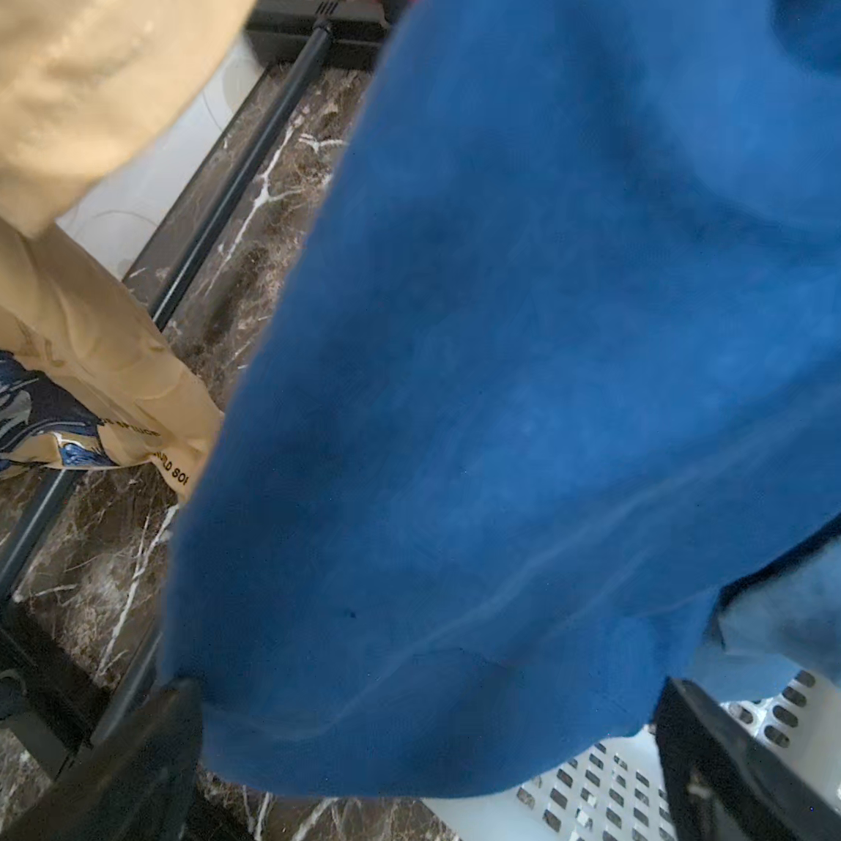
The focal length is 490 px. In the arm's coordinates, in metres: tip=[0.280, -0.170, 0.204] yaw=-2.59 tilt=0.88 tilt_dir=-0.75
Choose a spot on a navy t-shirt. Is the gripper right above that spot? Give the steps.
Navy t-shirt: at (712, 273)
Spot straight below the gripper: (541, 653)
Gap right in the image: about 0.051 m
Gap up in the image: about 0.053 m
Image right, in the arm's axes = (cos(yaw), sin(yaw)) = (cos(-2.59), sin(-2.59)) = (-0.852, -0.524)
Image up, in the arm's axes = (-sin(yaw), cos(yaw)) = (0.524, -0.852)
Move = gap right * image right + gap up * image up = 0.051 * (-0.852, -0.524) + 0.053 * (0.524, -0.852) = (-0.016, -0.072) m
Goal = tip + move = (0.280, -0.170) + (-0.016, -0.072) = (0.264, -0.242) m
Length of the move = sqrt((-0.016)^2 + (-0.072)^2) = 0.074 m
Lined up (within 0.02 m)? 0.074 >= 0.02, so no
